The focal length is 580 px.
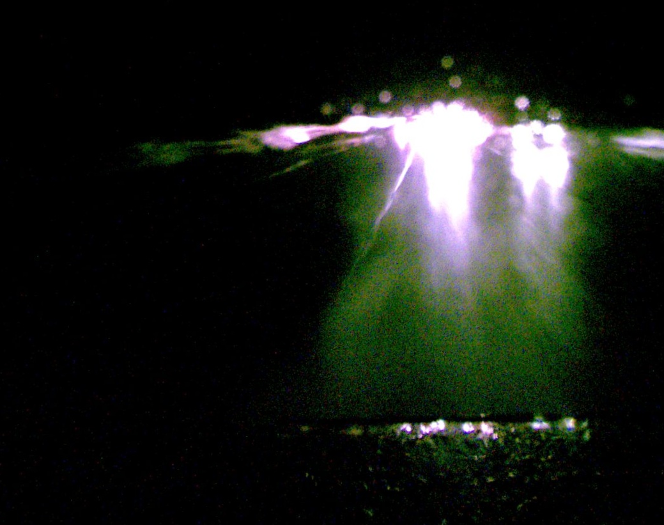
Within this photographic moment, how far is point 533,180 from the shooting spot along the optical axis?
45.4 ft

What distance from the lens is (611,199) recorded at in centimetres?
1033

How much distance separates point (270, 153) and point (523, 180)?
691 inches

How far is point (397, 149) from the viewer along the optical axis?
29.8m

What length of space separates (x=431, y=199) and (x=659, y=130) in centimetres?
1273

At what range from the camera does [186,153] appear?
1994 centimetres

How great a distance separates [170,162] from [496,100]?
16564mm

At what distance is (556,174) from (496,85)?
12532 millimetres

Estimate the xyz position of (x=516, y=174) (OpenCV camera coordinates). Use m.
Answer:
(4.97, -2.25, 15.30)

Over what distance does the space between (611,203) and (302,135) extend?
28264mm

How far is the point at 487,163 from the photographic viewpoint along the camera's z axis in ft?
63.3

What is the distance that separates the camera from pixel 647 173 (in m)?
13.9

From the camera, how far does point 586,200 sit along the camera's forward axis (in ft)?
34.5

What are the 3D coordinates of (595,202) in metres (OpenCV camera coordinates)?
(4.82, -1.00, 10.25)

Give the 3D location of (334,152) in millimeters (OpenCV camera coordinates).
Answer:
(53, -5285, 28675)

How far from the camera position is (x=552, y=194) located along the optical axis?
38.1 ft

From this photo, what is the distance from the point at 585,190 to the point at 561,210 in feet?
8.84

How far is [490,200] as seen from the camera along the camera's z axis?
1113 cm
